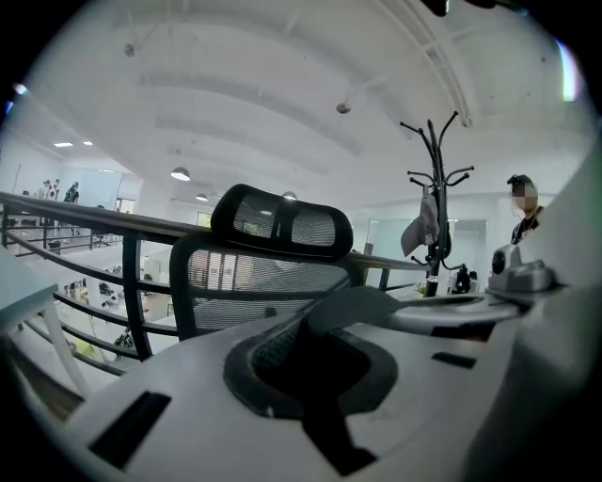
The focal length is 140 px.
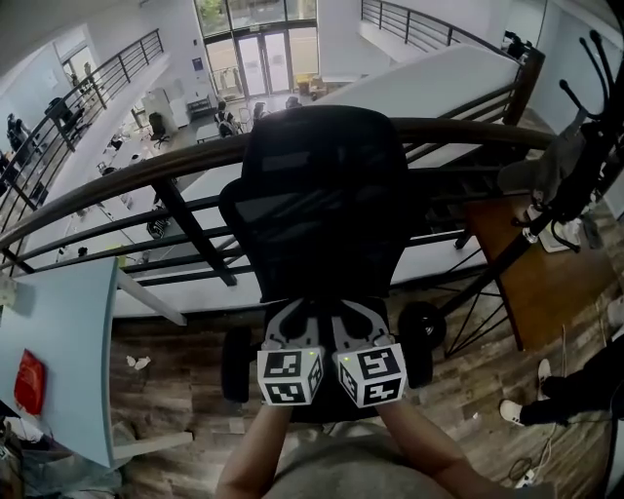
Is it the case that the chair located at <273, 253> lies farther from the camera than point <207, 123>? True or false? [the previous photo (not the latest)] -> False.
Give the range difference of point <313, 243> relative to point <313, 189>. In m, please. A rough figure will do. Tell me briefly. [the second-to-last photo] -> Around -4.5 metres, I think.
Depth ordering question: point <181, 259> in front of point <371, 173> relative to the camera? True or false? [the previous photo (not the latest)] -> True.
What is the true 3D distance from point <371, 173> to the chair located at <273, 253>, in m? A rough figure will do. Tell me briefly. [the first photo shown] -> Just about 3.5 metres.
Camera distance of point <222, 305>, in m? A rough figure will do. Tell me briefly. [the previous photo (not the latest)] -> Point <222, 305> sits about 0.3 metres away.
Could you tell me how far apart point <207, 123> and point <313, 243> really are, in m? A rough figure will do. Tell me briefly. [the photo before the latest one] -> approx 4.1 metres
